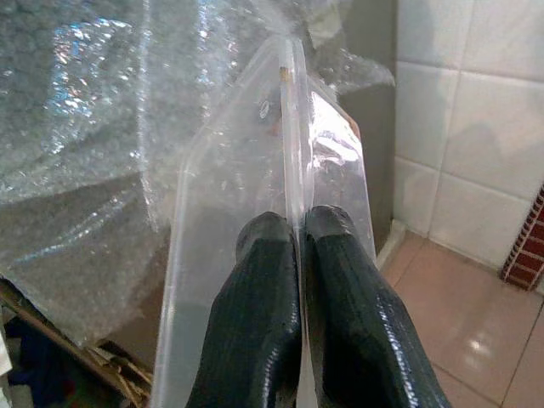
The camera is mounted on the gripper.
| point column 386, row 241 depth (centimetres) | 81.4 |
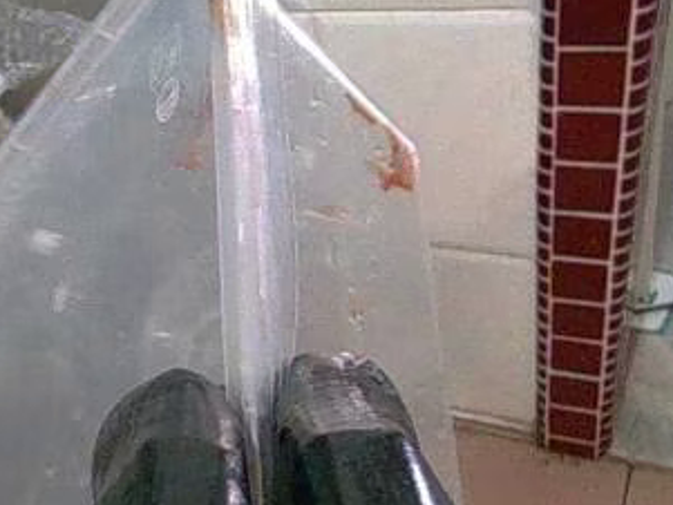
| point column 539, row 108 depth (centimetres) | 66.1 |
